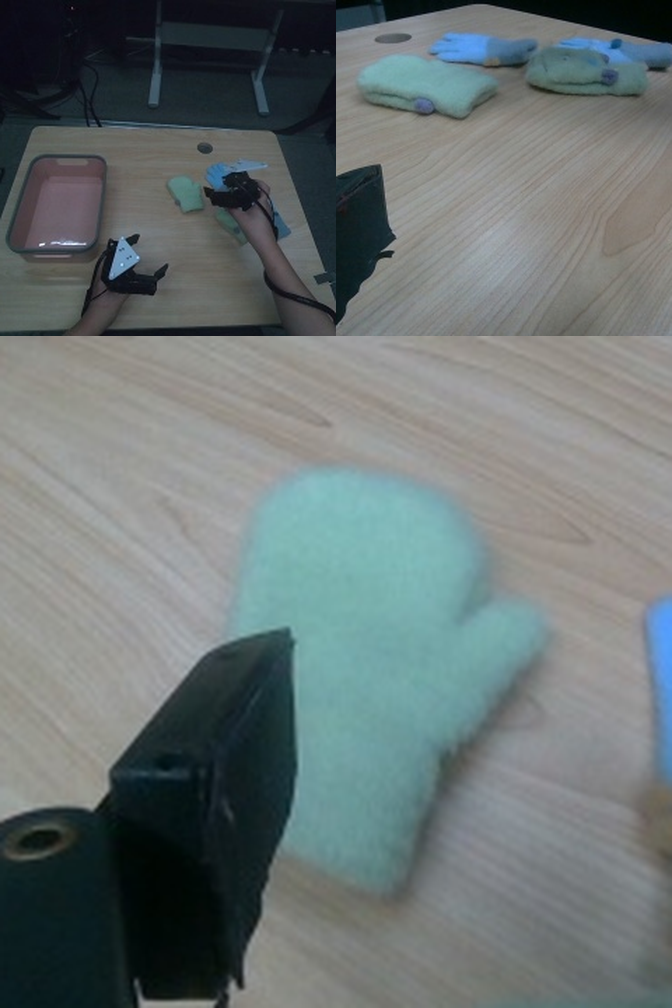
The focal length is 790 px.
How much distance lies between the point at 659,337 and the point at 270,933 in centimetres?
25.5

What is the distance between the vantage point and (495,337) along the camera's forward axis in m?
0.292

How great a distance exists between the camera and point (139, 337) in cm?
30.4

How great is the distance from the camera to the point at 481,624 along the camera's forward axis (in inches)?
8.05

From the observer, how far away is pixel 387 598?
0.206 meters

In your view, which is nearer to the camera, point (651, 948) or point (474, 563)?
point (651, 948)

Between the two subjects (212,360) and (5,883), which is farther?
(212,360)

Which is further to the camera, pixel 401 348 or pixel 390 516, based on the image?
pixel 401 348

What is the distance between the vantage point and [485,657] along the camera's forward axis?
0.658ft

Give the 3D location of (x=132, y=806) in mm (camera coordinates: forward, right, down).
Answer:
(71, -17, 12)

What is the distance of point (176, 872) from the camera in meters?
0.072

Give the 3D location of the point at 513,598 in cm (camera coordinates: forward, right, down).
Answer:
(22.9, 5.3, -2.2)

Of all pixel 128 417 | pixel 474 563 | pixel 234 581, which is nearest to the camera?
pixel 474 563

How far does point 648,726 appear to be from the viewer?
0.673 feet

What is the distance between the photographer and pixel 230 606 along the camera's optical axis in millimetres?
236

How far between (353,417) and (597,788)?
153 millimetres

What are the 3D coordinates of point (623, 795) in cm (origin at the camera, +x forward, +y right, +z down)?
(19.6, 7.4, 3.2)

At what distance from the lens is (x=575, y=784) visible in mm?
199

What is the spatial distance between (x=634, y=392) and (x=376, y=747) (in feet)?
0.578

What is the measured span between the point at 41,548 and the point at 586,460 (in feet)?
0.580

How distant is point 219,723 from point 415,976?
12.4cm

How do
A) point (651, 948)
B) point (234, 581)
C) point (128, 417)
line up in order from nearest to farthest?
1. point (651, 948)
2. point (234, 581)
3. point (128, 417)

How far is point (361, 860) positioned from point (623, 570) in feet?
0.402
